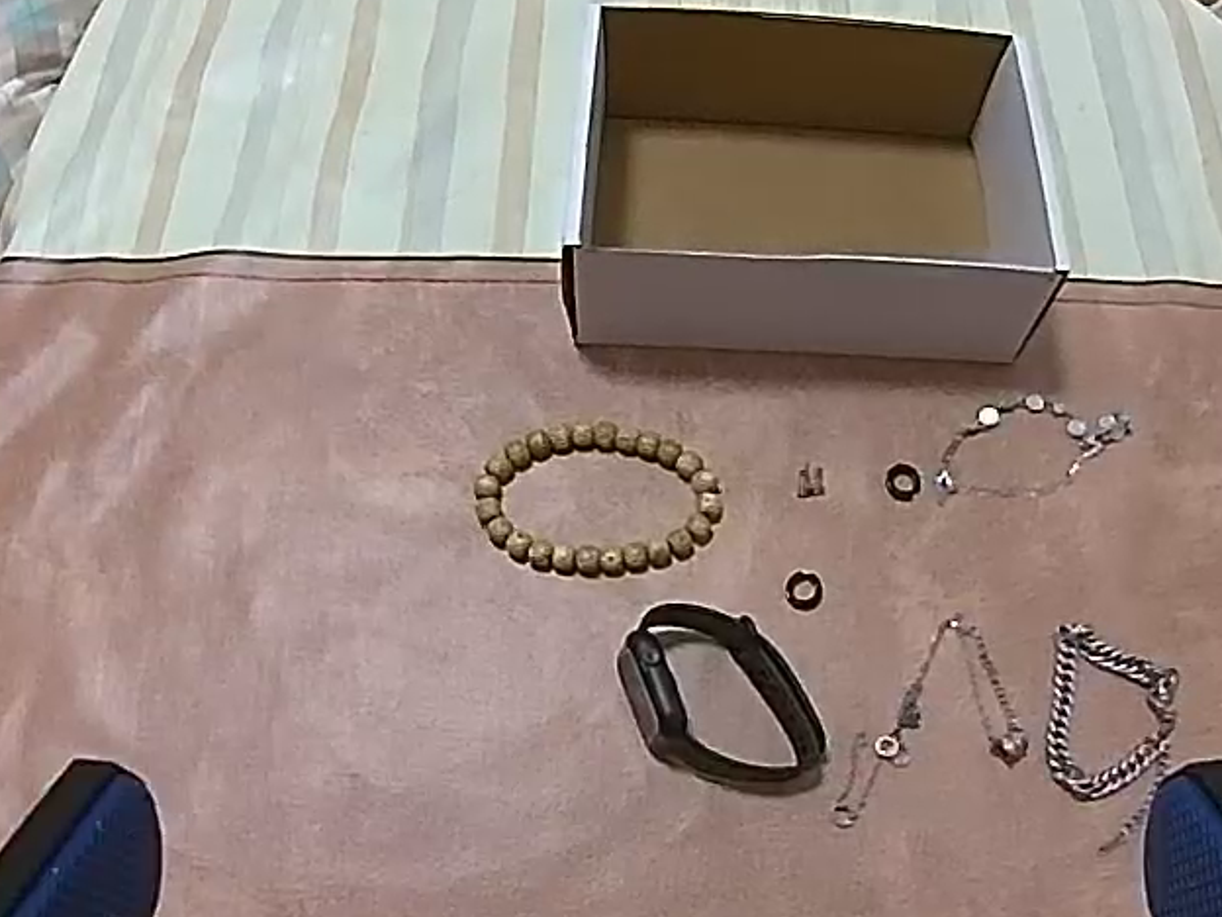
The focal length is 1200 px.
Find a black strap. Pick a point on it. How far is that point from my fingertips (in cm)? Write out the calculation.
Where the fingertips would meet: at (643, 731), depth ≈ 13.1 cm
Black strap: at (641, 659), depth ≈ 41.4 cm
Forward = object depth − fingertip depth = 41.4 − 13.1 = 28.3 cm
Right of the fingertips ≈ -0.1 cm
Down from the fingertips ≈ 4.9 cm
Straight-line distance = √(forward² + right² + down²) = √(28.3² + (-0.1)² + 4.9²) = 28.7 cm
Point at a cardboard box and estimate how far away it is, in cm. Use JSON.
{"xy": [784, 181], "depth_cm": 51.2}
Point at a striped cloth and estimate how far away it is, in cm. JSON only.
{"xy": [282, 83], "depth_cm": 53.1}
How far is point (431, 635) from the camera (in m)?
0.422
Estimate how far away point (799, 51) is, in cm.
48.4
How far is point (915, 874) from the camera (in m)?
0.388
